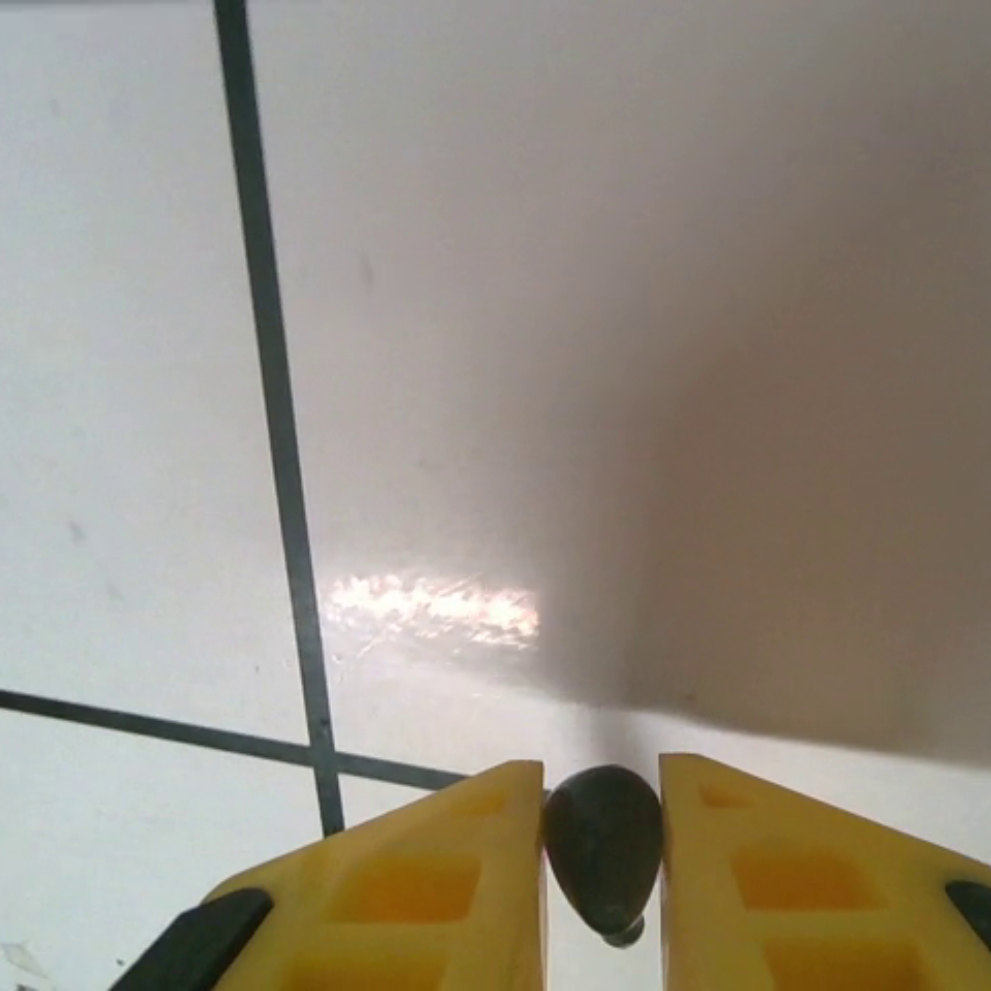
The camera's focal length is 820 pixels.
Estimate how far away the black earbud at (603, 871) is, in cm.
8.6
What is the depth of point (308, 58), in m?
0.084
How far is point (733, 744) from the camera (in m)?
0.103
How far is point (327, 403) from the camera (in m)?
0.099
